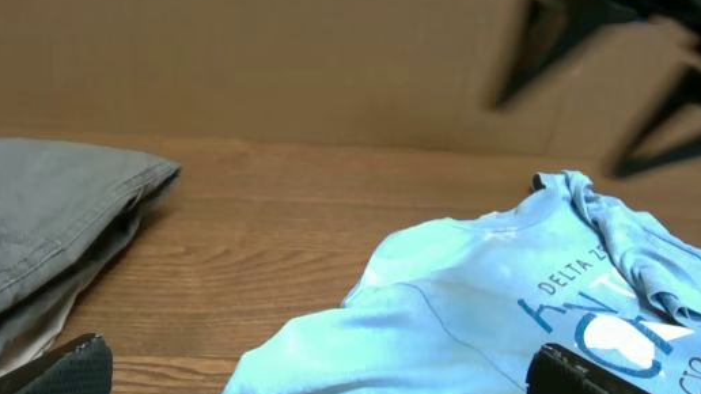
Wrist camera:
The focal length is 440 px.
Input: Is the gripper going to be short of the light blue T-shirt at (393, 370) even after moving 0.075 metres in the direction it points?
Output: Yes.
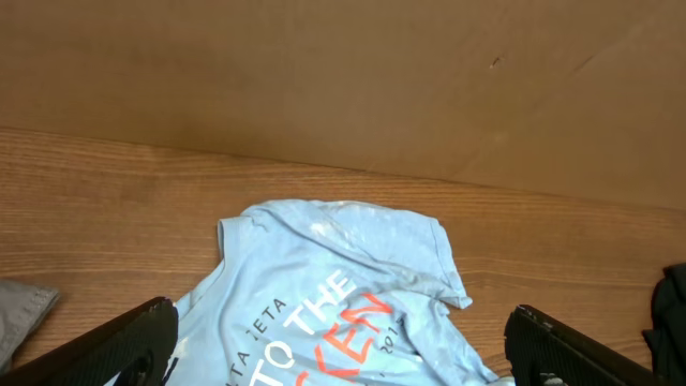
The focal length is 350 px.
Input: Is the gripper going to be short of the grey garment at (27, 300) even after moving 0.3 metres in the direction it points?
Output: No.
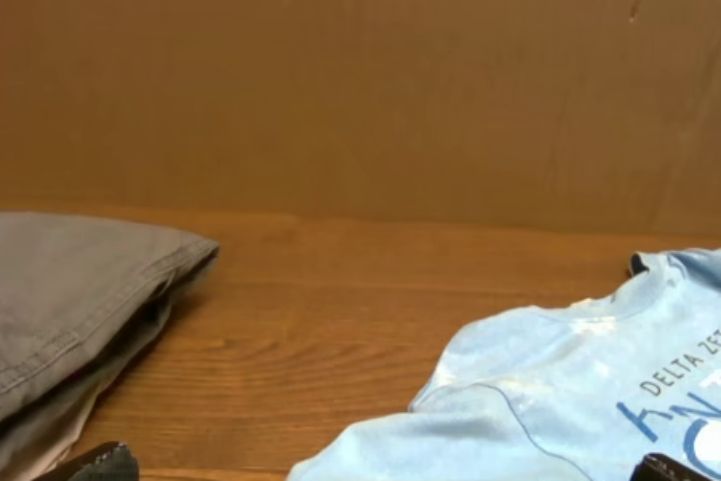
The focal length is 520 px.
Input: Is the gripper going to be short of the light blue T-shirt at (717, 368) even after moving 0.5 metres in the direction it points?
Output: No.
